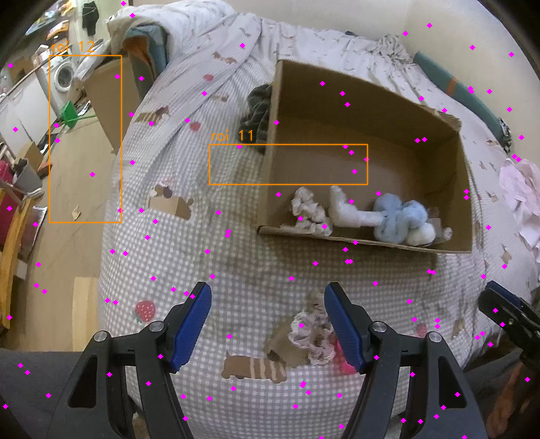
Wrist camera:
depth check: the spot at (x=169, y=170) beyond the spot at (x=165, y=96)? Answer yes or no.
No.
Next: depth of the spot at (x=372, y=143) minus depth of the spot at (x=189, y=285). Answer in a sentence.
The depth gap between the spot at (x=189, y=285) and the farther spot at (x=372, y=143) is 7 centimeters.
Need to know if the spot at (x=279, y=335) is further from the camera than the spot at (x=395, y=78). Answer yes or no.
No.
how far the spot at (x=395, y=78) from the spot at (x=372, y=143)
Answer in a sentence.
The spot at (x=372, y=143) lies at a distance from the spot at (x=395, y=78) of about 77 centimeters.
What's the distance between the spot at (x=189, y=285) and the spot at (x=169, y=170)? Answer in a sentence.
As the crow flies, the spot at (x=189, y=285) to the spot at (x=169, y=170) is 16 centimeters.
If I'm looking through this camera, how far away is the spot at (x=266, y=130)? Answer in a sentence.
The spot at (x=266, y=130) has a depth from the camera of 28 centimeters.
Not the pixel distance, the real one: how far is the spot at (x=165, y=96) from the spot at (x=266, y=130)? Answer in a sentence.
The spot at (x=165, y=96) and the spot at (x=266, y=130) are 25 centimeters apart.
